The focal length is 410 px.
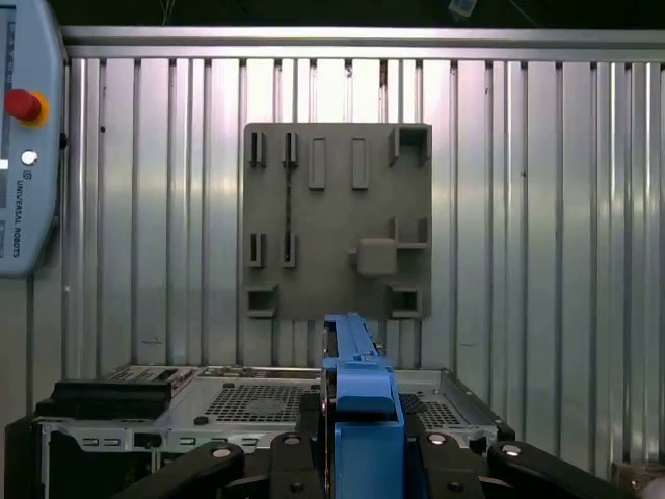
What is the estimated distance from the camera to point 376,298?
0.457 meters

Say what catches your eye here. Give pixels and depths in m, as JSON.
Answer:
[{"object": "teach pendant", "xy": [26, 136], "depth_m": 0.425}, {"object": "disk", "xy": [358, 399], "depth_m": 0.128}]

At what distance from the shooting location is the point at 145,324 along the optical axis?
464 millimetres

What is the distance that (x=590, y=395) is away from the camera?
0.462 metres

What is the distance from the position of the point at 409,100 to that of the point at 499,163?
0.124 m

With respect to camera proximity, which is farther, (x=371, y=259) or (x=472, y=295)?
(x=472, y=295)

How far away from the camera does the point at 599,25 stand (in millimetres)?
1293

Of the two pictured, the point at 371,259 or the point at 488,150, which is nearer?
the point at 371,259

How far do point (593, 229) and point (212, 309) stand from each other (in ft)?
1.451

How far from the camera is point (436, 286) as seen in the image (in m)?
0.463

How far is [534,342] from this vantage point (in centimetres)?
46.3

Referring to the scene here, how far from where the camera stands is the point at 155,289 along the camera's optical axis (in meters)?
0.464

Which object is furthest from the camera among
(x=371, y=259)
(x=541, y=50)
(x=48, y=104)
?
(x=541, y=50)

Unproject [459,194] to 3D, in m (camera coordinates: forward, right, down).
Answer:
(0.465, 0.146, -0.067)

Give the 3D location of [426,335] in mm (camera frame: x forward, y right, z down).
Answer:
(462, 108, 91)

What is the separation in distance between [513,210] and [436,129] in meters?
0.126

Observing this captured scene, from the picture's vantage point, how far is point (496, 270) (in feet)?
1.522

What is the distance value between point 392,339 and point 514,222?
0.191m
